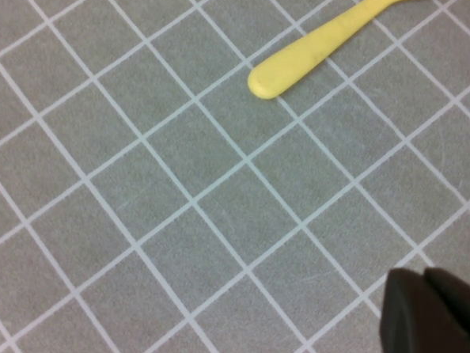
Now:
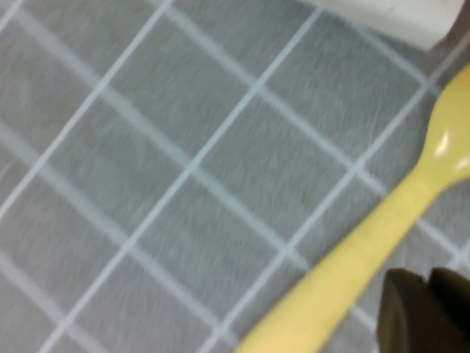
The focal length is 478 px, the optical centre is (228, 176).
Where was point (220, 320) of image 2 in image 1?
[246, 56]
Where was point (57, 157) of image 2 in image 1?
out of view
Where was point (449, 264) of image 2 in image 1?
[389, 46]
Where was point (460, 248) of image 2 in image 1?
[397, 38]
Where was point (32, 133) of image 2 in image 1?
out of view
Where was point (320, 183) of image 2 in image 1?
out of view
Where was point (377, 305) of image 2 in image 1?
[344, 62]
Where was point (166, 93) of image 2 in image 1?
out of view
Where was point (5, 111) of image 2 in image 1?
out of view
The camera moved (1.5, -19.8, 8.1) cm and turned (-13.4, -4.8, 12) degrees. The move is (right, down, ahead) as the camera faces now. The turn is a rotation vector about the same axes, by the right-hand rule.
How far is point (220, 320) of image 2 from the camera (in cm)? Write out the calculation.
In image 1: (246, 56)
Lens distortion: small
Without the rotation = (246, 56) rotated by (13.4, 4.8, -12) degrees = (249, -79)
Shift in y = -79 − 320 = -399 px
Pixels from centre = -79 − 176 = -255 px
Depth = (focal length × move down − pixels from centre × move ahead) ÷ shift = (478 × (-19.8) − (-255) × 8.1) ÷ (-399) = (-9464.4 − (-2065.5)) ÷ (-399) = -7398.9 ÷ (-399) = 18.5 cm
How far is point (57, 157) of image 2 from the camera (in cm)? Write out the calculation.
In image 1: out of view, so can't triangulate
Depth ≈ 19.8 cm
